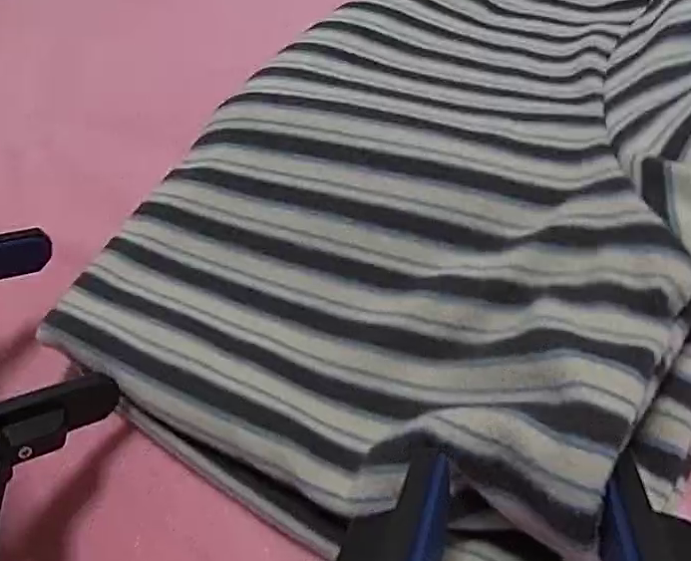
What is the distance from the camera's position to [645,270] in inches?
5.32

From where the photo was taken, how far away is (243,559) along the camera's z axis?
0.507 feet

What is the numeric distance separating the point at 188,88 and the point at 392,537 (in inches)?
10.92

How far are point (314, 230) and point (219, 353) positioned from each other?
4.8cm

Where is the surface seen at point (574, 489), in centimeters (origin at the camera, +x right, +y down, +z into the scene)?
(4.1, 3.9, 10.3)

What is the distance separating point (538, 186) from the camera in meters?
0.171

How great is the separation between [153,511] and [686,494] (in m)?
0.152

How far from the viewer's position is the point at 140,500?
174 mm

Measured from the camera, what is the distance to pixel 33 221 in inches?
11.08

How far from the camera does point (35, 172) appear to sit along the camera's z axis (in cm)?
30.9

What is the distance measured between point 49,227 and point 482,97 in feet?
0.682

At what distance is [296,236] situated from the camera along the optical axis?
0.193m

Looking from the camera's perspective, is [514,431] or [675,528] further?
[514,431]

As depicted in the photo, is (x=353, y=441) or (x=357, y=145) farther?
(x=357, y=145)

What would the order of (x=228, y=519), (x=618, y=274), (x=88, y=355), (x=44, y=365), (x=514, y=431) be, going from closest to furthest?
(x=514, y=431) → (x=618, y=274) → (x=228, y=519) → (x=88, y=355) → (x=44, y=365)

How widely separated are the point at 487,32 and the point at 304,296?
14.2cm

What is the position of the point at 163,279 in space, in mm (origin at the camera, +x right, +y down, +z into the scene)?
(-63, -1, 201)

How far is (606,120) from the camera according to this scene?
7.13 inches

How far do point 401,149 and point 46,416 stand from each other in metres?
0.138

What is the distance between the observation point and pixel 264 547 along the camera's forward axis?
15.5 cm

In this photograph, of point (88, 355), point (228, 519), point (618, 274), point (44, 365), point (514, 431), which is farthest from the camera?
point (44, 365)

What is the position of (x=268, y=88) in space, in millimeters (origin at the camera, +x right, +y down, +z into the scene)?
(-33, -74, 232)

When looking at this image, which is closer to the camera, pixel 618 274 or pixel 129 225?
pixel 618 274
